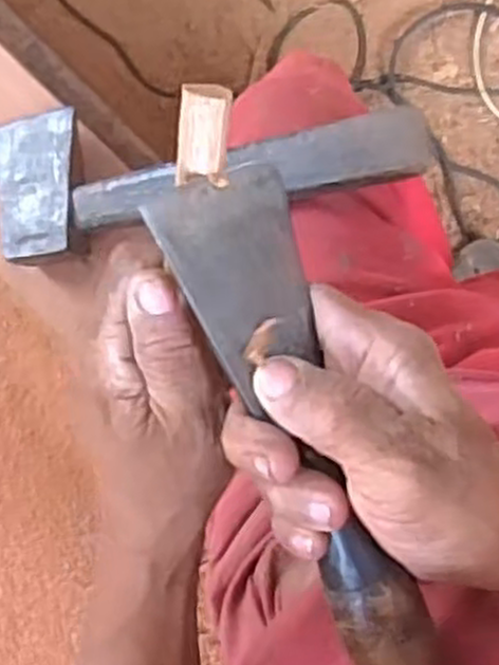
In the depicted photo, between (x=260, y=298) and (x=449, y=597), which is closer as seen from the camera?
(x=260, y=298)

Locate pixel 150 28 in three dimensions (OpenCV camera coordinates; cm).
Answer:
(-14.2, -44.2, 130.4)

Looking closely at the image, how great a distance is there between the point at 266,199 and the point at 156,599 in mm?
177

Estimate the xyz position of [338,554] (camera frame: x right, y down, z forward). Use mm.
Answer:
(34, 84, 308)

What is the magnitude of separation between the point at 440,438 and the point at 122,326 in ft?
0.416

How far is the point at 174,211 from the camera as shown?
11.55 inches

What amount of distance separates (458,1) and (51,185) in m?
0.881

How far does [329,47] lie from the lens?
1.317 metres

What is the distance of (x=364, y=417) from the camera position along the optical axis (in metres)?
0.279

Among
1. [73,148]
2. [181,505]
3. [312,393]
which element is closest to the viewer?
[312,393]

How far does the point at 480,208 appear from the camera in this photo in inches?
51.29

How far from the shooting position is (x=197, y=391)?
1.034ft

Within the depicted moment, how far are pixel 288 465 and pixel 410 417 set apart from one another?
0.152 ft

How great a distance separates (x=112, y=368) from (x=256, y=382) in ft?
0.194

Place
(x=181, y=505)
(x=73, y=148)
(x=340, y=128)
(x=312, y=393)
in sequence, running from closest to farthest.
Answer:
1. (x=312, y=393)
2. (x=181, y=505)
3. (x=340, y=128)
4. (x=73, y=148)

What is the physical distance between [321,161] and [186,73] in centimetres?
81.9

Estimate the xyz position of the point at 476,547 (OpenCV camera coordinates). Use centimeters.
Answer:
(7.7, 7.3, 27.3)

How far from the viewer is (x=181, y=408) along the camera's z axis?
12.45 inches

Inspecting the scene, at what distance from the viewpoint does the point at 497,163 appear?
129.7cm

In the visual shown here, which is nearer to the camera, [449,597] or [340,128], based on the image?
[449,597]

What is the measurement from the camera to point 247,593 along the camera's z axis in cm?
52.0

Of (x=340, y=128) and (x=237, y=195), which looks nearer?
(x=237, y=195)

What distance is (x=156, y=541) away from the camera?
0.339 meters
